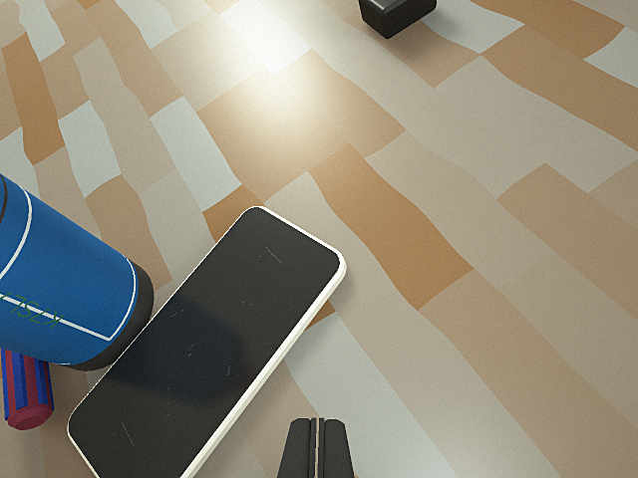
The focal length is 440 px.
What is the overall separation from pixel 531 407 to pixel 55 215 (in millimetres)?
230

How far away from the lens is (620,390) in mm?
174

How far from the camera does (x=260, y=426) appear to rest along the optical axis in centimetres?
20.8

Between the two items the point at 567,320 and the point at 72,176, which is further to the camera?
the point at 72,176

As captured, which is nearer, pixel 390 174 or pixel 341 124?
pixel 390 174

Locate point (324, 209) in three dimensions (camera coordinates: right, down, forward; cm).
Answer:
(0.3, -1.7, 25.7)

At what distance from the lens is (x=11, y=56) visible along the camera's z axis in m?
0.469

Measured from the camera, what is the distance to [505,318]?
200 millimetres

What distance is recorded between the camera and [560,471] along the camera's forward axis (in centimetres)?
16.8

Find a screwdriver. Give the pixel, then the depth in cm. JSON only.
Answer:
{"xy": [26, 390], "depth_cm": 23.3}

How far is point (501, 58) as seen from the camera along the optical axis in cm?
27.4

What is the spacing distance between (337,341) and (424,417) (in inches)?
2.08

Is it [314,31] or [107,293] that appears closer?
[107,293]

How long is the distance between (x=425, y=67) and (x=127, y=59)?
0.898ft

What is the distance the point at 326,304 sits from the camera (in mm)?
228

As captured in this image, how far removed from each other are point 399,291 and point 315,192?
0.082m

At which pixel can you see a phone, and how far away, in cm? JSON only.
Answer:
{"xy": [205, 351], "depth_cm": 22.6}

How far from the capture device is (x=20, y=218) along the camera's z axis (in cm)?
18.4

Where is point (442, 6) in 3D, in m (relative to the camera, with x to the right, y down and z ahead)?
(0.088, -0.166, 0.312)
